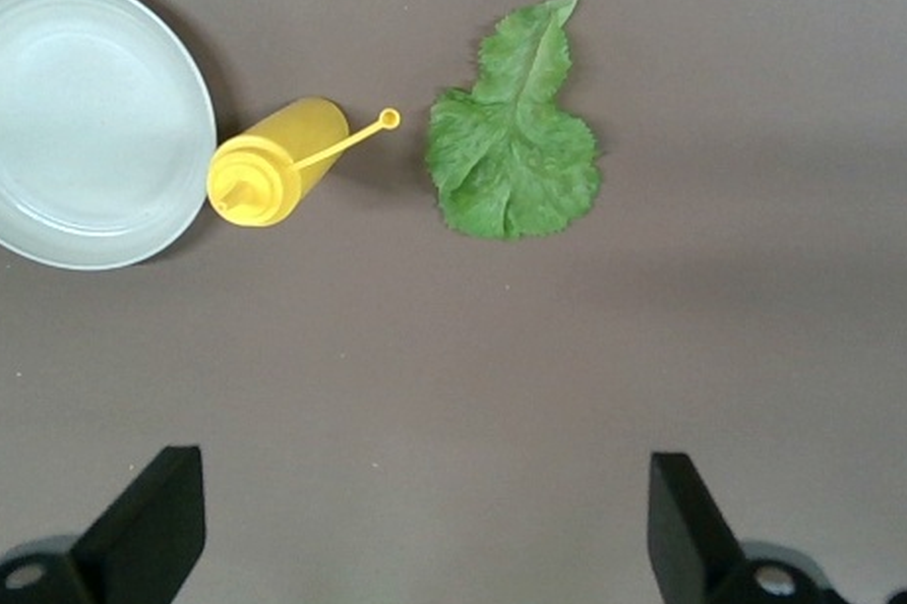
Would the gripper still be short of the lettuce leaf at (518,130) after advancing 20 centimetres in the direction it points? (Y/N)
Y.

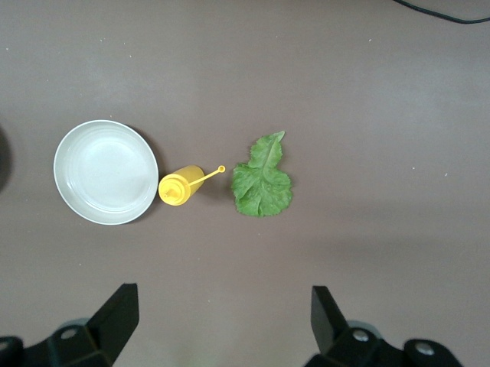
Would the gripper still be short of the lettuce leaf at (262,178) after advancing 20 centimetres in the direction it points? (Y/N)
Y.

